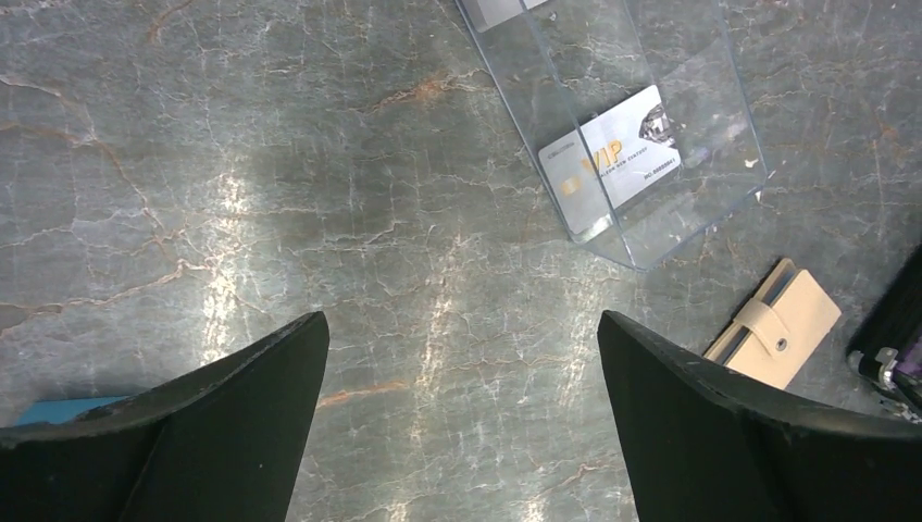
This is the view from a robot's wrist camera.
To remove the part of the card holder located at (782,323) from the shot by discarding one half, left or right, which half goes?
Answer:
right
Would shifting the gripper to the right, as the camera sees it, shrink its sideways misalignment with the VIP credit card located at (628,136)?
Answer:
yes
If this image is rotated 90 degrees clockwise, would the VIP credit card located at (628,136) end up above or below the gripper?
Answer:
below
